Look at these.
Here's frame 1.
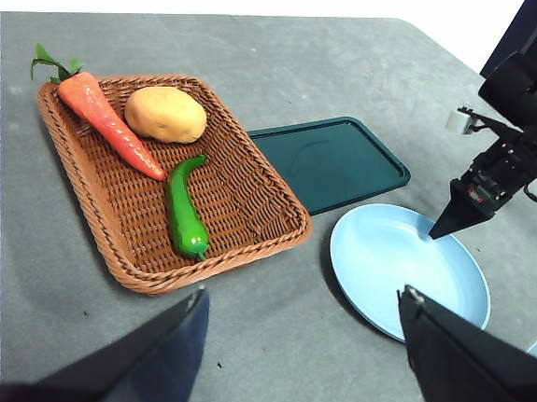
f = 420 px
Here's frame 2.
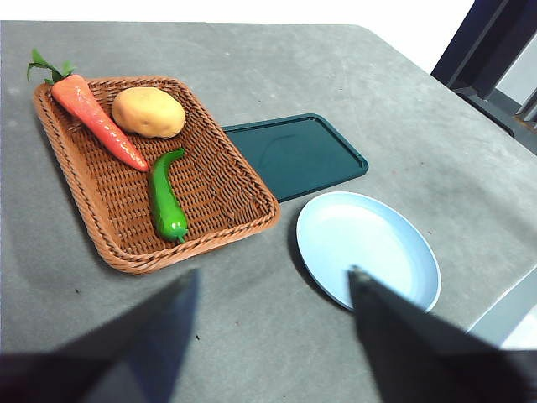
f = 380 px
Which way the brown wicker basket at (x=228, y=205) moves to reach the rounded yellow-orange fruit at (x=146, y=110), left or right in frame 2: left.
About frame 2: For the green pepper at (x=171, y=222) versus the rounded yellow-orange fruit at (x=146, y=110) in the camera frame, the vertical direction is down.
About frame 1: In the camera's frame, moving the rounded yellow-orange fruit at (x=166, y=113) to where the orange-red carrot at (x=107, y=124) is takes 5.1 centimetres left, 2.0 centimetres down and 3.2 centimetres back.
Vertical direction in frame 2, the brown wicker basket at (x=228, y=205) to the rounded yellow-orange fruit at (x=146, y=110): up.
